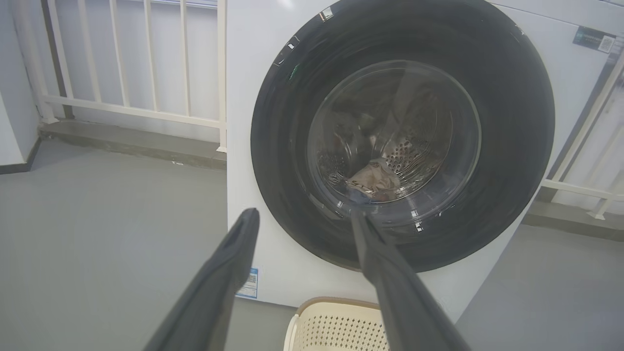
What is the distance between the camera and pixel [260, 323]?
around 58.5 cm
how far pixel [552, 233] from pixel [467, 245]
around 132.6 cm
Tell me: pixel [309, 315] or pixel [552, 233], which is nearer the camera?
pixel [309, 315]
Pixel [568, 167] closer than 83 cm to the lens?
no
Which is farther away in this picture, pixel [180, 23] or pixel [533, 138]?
pixel [180, 23]
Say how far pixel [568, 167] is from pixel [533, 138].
around 153.5 cm
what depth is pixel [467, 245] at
around 43.3 cm
